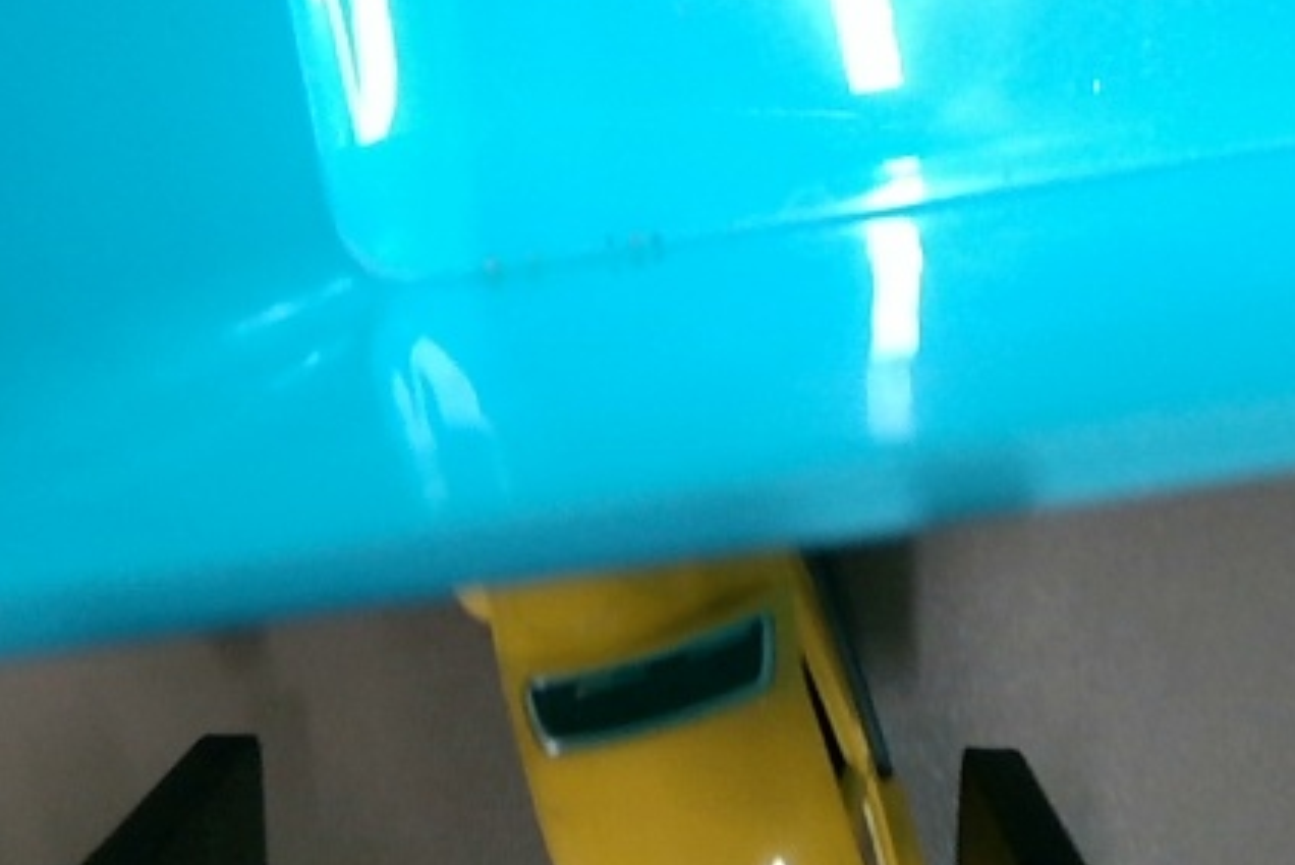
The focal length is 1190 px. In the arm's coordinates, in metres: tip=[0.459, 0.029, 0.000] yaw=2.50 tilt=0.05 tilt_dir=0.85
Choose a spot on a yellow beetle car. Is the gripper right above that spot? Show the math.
Yellow beetle car: pixel (722, 811)
Going straight down, the gripper lands at: (613, 812)
Gap right in the image ≈ 0.015 m
Gap up in the image ≈ 0.014 m
Image right, in the arm's axes = (cos(yaw), sin(yaw)) = (cos(2.50), sin(2.50)) = (-0.801, 0.598)
Image up, in the arm's axes = (-sin(yaw), cos(yaw)) = (-0.598, -0.801)
Move = gap right × image right + gap up × image up = 0.015 × (-0.801, 0.598) + 0.014 × (-0.598, -0.801) = (-0.020, -0.002) m
New position = tip + move = (0.459, 0.029) + (-0.020, -0.002) = (0.439, 0.027) m
Length of the move = √((-0.020)² + (-0.002)²) = 0.02010 m
Lined up (within 0.02 m)? 0.02010 ≥ 0.02, so no
